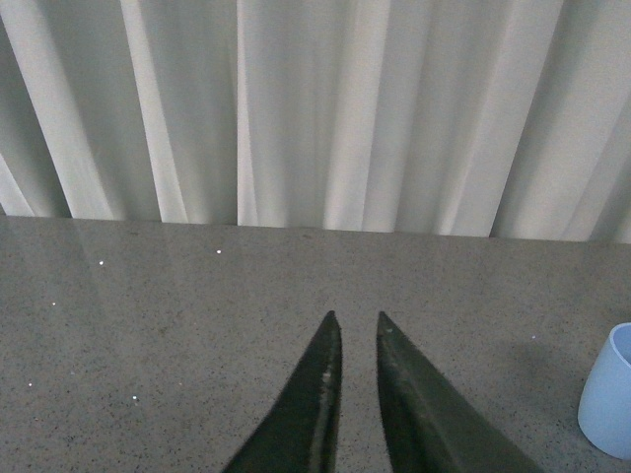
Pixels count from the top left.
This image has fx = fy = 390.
<question>how do i move the hand so it points straight at the blue cup, left/right and up/down
In mm, please. No need to be exact.</question>
<answer>right by 241, down by 215</answer>
<question>How far in the gripper's pointing direction does the blue cup lie beyond the fingertips in mm? No need to be exact.</question>
<answer>145</answer>
